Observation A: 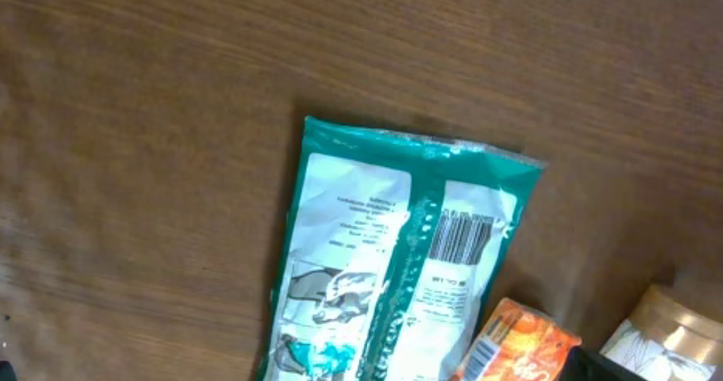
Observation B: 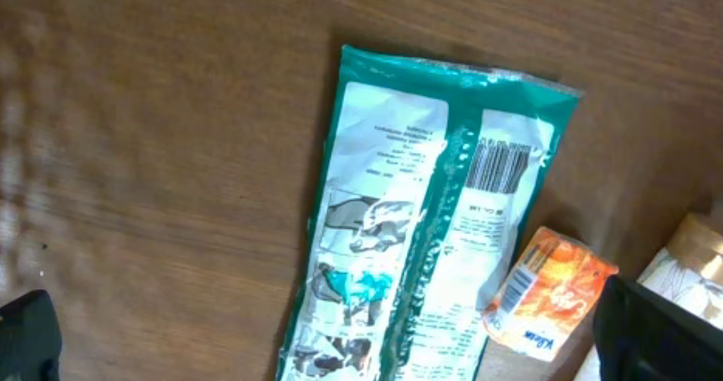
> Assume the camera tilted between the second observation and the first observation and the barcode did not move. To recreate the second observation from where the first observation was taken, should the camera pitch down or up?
down
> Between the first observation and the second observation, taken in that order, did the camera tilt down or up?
down
